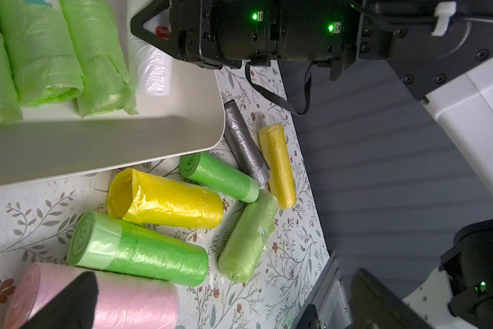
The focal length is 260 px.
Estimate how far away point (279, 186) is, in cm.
49.7
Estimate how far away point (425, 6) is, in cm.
14.8
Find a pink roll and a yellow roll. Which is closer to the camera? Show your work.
Pink roll: at (136, 307), depth ~ 21.9 cm
Yellow roll: at (147, 199), depth ~ 25.0 cm
Depths: 21.9 < 25.0
Answer: pink roll
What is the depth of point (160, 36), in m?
0.244
